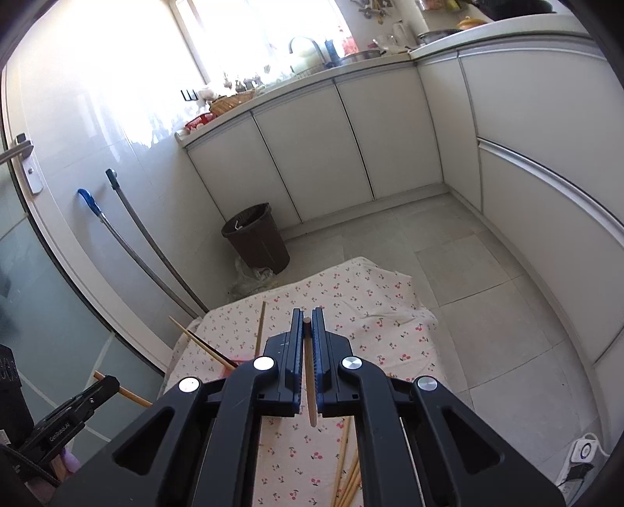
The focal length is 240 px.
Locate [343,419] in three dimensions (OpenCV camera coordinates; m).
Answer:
(0.055, 0.249, 0.307)

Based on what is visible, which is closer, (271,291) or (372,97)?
(271,291)

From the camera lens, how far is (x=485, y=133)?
21.29 inches

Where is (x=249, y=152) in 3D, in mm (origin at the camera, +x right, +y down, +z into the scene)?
(-278, -506, 1056)

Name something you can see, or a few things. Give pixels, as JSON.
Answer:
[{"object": "glass door", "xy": [47, 273]}]

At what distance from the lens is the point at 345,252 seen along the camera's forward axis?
1.095m

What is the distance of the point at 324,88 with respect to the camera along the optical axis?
2.838 ft

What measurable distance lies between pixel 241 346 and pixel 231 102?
44.24 inches

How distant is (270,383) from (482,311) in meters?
0.759

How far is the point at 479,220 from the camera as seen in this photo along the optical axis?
0.882 meters

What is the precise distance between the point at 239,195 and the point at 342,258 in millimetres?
624

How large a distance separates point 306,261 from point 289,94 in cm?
79.1

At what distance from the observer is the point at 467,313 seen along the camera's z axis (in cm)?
60.6

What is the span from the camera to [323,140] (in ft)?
3.327

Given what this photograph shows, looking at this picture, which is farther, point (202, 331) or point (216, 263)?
point (216, 263)

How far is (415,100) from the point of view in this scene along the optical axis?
85.4 centimetres

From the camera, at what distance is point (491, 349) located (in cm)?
48.0

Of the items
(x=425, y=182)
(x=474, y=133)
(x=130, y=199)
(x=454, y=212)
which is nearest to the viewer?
(x=474, y=133)
